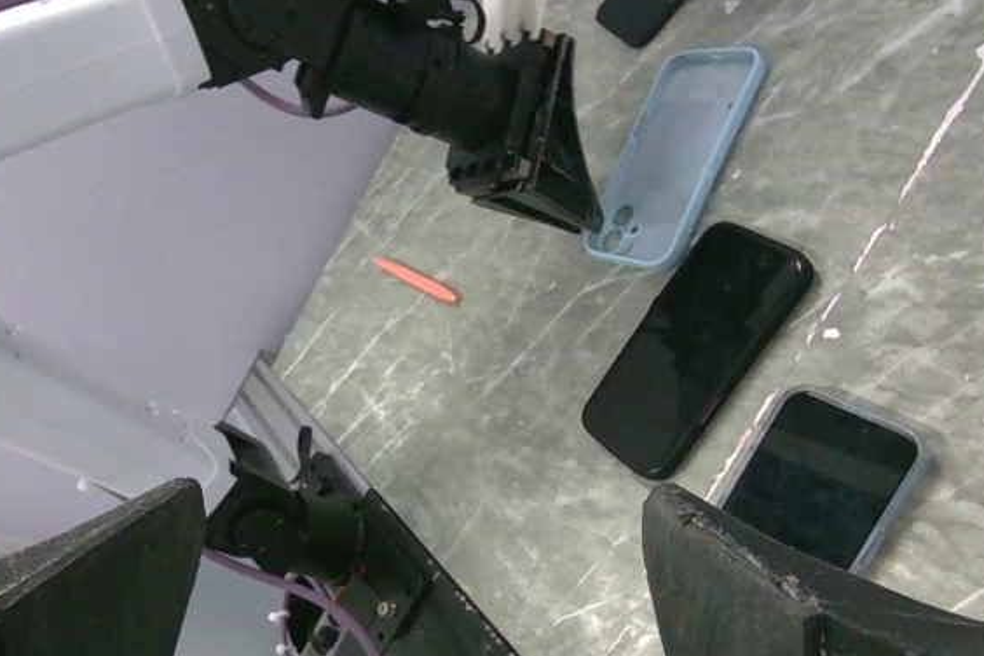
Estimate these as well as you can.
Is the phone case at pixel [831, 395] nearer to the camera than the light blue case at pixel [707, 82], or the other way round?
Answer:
The phone case
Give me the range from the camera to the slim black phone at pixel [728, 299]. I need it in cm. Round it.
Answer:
43cm
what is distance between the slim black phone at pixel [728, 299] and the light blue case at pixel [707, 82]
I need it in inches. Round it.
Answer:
7in
